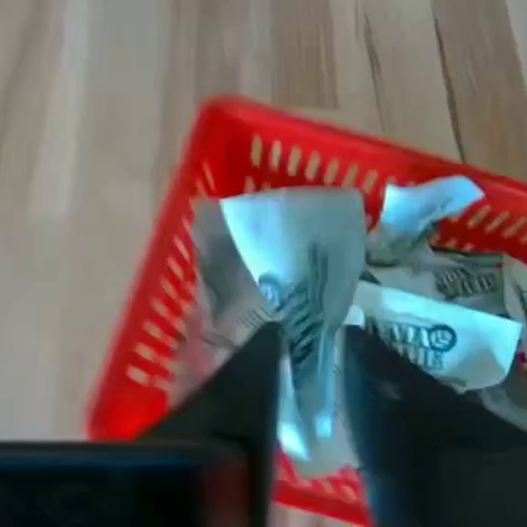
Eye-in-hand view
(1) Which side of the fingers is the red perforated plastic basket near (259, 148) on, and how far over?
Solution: Left 16mm
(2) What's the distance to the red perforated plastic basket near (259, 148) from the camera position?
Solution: Approx. 168mm
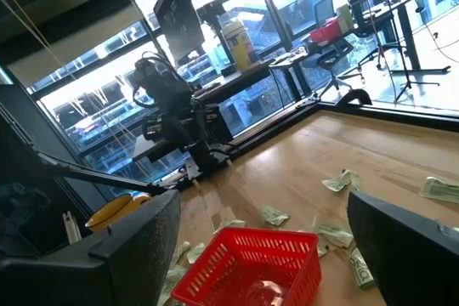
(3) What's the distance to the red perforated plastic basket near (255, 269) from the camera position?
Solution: Approx. 369mm
